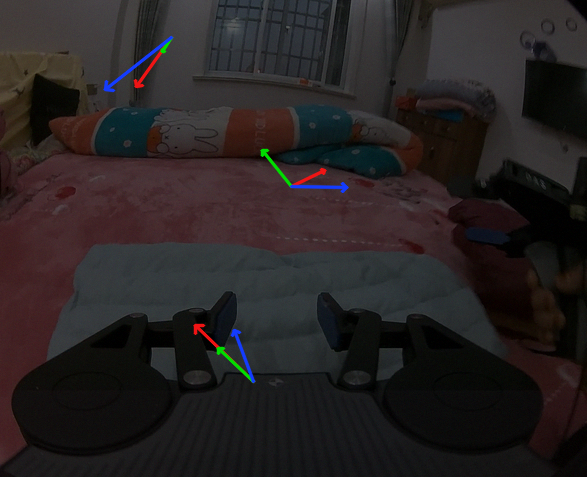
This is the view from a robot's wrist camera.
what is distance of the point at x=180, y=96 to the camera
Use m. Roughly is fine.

2.08 m.

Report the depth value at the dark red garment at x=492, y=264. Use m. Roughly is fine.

0.28 m.

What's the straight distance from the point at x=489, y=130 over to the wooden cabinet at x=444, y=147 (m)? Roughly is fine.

0.41 m.

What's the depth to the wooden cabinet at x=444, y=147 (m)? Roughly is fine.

1.61 m.

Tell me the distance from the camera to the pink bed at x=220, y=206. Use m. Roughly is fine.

0.55 m.

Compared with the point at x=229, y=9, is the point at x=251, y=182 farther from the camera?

No.

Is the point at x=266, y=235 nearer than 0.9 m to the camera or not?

Yes.

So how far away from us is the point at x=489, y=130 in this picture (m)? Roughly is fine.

1.42 m.

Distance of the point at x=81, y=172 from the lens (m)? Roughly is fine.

0.65 m.

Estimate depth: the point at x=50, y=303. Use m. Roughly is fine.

0.26 m.

